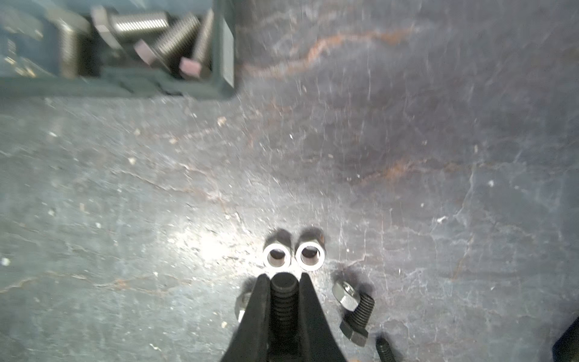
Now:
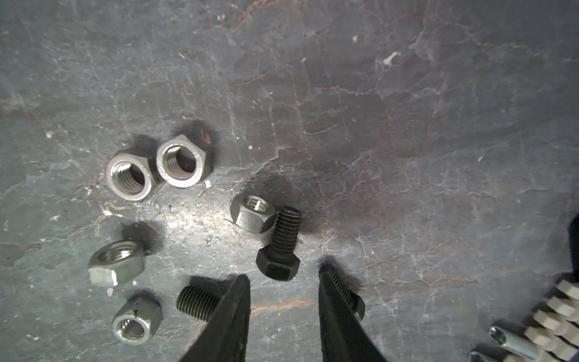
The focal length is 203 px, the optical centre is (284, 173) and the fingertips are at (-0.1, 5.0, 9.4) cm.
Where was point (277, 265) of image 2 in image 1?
[359, 335]
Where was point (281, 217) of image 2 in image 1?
[362, 301]
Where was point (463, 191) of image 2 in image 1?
[480, 307]
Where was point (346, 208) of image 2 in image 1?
[400, 301]
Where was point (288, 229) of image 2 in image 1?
[365, 310]
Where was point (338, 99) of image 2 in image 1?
[407, 234]
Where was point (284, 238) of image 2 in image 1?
[362, 316]
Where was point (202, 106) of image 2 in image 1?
[324, 221]
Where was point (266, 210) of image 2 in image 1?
[354, 295]
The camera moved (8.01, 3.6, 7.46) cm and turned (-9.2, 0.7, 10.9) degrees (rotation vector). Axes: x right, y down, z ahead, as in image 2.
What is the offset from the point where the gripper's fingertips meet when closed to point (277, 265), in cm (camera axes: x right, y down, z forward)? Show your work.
In image 1: (359, 335)
Lens distortion: small
Corrected for the turn = (359, 335) rotated by (9.2, -0.7, -10.9) degrees = (372, 272)
Disparity in x = 372 − 277 = 95 px
Pixels from centre = 372 − 284 = 88 px
Depth = (focal length × move right − pixels from centre × move ahead) ÷ disparity = (203 × 8.01 − 88 × 7.46) ÷ 95 = (1626.03 − 656.48) ÷ 95 = 969.55 ÷ 95 = 10.2 cm
Right of the camera ≈ -0.4 cm
Down from the camera ≈ 4.3 cm
Offset = (right, down, depth) − fingertips = (-0.4, 4.3, 10.2) − (-0.1, 5.0, 9.4) = (-0.3, -0.7, 0.8) cm
Between the fingers? maybe
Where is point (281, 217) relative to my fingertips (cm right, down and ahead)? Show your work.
In image 1: (362, 301)
Lens distortion: small
Corrected for the turn = (362, 301) rotated by (9.2, -0.7, -10.9) degrees = (371, 244)
Disparity in x = 371 − 281 = 90 px
Pixels from centre = 371 − 284 = 87 px
Depth = (focal length × move right − pixels from centre × move ahead) ÷ disparity = (203 × 8.01 − 87 × 7.46) ÷ 90 = (1626.03 − 649.02) ÷ 90 = 977.01 ÷ 90 = 10.9 cm
Right of the camera ≈ -0.2 cm
Down from the camera ≈ 2.2 cm
Offset = (right, down, depth) − fingertips = (-0.2, 2.2, 10.9) − (-0.1, 5.0, 9.4) = (-0.1, -2.8, 1.5) cm
Between the fingers? no
